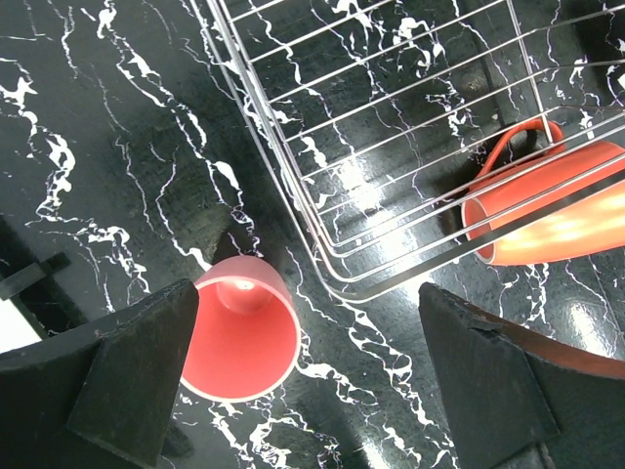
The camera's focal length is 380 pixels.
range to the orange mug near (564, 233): 26.3 cm
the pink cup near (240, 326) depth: 29.9 cm
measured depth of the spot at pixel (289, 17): 28.7 cm
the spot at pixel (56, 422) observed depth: 6.6 cm
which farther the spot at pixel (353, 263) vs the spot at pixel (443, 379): the spot at pixel (353, 263)
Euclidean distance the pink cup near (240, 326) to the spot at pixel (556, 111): 32.0 cm
